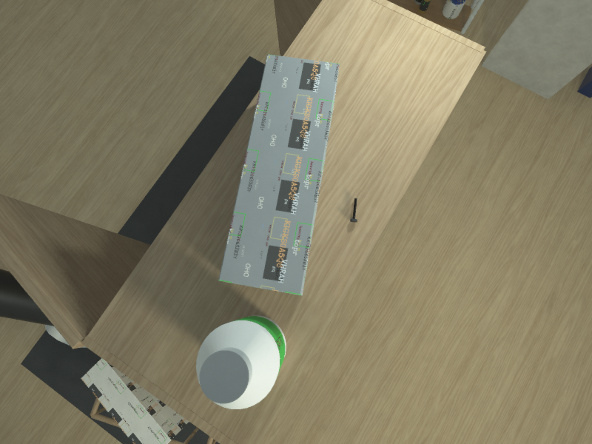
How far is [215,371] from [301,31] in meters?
0.375

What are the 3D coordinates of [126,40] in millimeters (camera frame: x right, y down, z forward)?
(-941, -1006, 1955)

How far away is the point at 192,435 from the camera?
0.763m

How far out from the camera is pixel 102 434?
153.6 centimetres

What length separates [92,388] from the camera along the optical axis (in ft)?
1.991

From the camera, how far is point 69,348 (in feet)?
2.934

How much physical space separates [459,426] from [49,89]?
2.600 metres

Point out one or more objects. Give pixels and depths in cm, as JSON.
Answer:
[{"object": "bottle", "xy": [240, 361], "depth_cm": 21.3}, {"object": "box", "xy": [281, 176], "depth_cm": 30.2}]

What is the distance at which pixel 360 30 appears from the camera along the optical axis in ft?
1.344

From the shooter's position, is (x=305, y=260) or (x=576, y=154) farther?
(x=576, y=154)

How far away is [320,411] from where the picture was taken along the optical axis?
5.009 feet

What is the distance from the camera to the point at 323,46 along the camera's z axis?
40.7 centimetres

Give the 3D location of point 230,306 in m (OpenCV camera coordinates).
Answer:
(-0.065, 0.084, 0.348)

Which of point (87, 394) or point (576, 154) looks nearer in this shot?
point (87, 394)

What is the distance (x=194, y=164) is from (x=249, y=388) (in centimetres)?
84.5

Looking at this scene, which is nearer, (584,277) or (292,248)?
(292,248)

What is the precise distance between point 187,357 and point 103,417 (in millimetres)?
557

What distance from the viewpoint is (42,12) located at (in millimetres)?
2013
